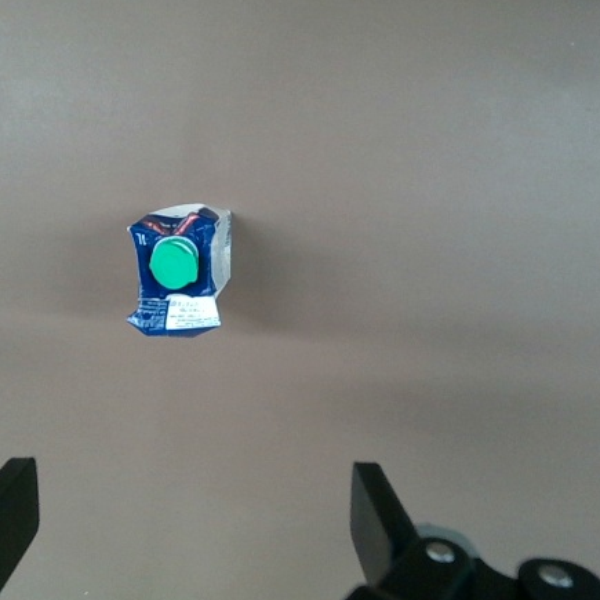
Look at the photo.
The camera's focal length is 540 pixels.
[request] hand lined up w/ the green cap to within 50 mm?
[1] No [2] Yes
[reply] 1
[request] How far ahead of your fingertips is the green cap, counting only the way the gripper faces?
[1] 190 mm [2] 102 mm [3] 55 mm
[reply] 1
